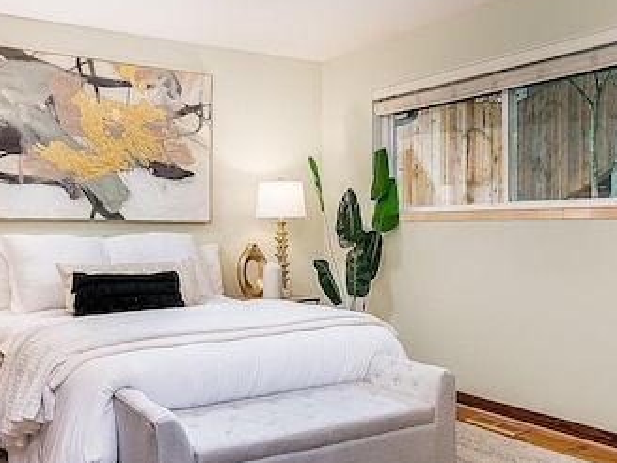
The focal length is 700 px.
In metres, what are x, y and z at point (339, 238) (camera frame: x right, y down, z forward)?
(0.22, 0.05, 5.02)

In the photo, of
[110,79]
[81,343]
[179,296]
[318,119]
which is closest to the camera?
[81,343]

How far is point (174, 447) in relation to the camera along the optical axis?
2.07m

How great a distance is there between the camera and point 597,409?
366 centimetres

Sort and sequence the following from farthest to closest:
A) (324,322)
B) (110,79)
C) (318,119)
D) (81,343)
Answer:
(318,119) → (110,79) → (324,322) → (81,343)

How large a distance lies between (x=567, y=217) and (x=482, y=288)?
70 cm

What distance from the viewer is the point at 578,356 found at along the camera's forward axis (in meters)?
3.75

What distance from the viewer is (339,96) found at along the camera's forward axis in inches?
212

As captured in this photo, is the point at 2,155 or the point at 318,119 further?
the point at 318,119

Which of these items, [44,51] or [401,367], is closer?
[401,367]

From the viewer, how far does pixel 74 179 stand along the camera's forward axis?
434 centimetres

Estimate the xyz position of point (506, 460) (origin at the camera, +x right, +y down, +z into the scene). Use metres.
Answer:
(0.92, 1.07, 3.33)

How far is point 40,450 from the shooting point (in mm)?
2677

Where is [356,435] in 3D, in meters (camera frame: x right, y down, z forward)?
(0.17, 0.72, 2.48)

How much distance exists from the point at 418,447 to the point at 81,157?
9.30 feet

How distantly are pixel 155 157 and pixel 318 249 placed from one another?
156cm

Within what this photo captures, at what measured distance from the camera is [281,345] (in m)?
2.87

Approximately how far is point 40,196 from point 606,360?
10.9 ft

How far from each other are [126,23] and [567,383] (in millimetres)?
3365

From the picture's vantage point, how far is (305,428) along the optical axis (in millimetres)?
2380

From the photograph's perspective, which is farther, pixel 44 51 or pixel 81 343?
pixel 44 51

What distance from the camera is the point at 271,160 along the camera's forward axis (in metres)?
5.30

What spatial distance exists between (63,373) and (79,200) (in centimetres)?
207
